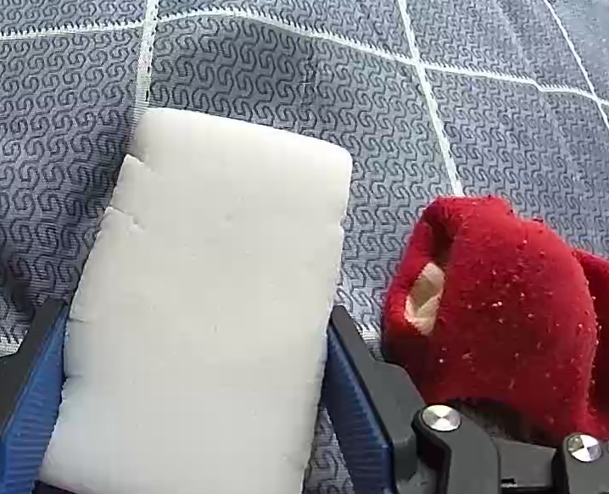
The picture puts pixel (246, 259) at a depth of one hundred fourteen millimetres.
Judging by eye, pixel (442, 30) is two hundred millimetres from the camera.
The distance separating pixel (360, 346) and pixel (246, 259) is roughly thirty-one millimetres.
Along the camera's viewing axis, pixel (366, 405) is ninety millimetres out.
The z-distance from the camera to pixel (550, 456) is eighty-two millimetres.
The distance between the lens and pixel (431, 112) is one hundred seventy-seven millimetres.
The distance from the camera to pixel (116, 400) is ninety-eight millimetres.
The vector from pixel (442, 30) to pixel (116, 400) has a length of one hundred eighty-five millimetres.
